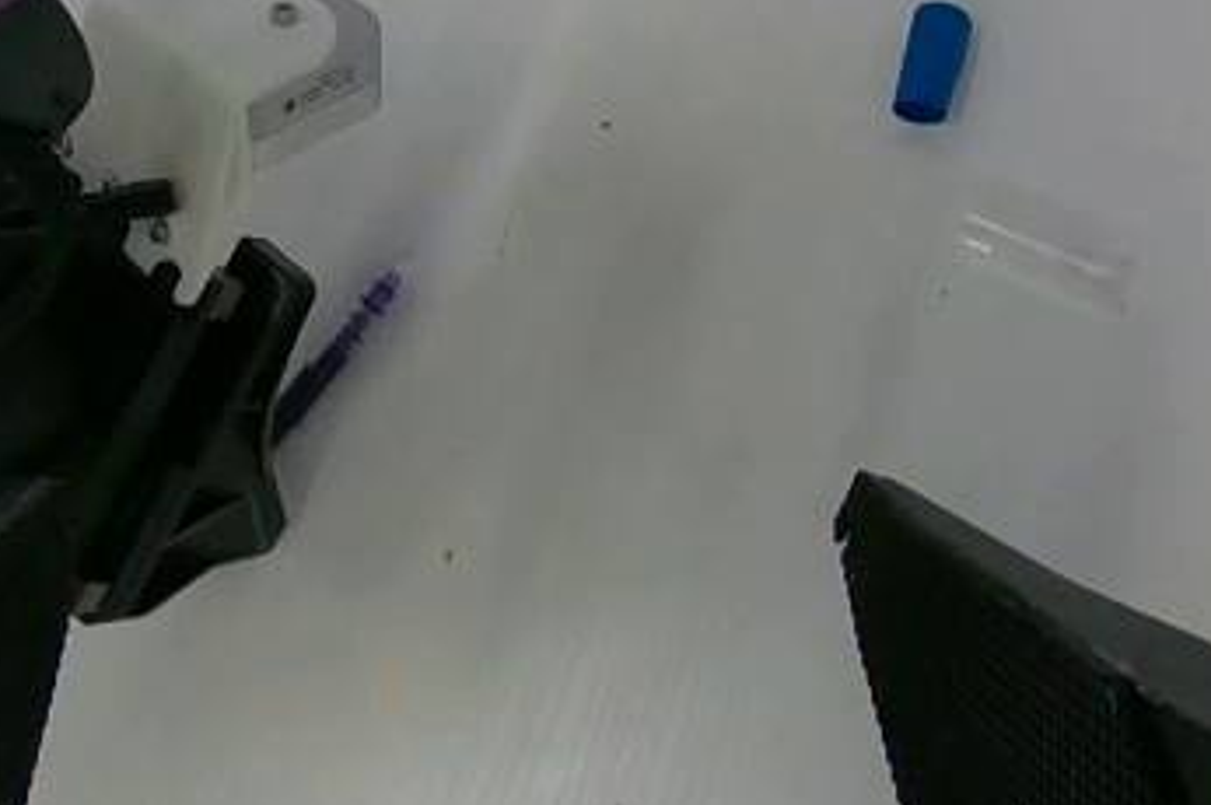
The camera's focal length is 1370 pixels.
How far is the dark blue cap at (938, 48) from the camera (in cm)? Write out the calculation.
Real span ≈ 3.5 cm
Endpoints: (920, 123), (950, 1)
Span in pixels = sqrt((950 - 920)^2 + (123 - 1)^2) = 126 px
Distance = focal length * real span / span in pixels = 1370 * 3.5 / 126 = 38.1 cm
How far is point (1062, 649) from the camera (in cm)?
9.6
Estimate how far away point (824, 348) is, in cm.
36.7
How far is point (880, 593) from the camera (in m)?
0.137
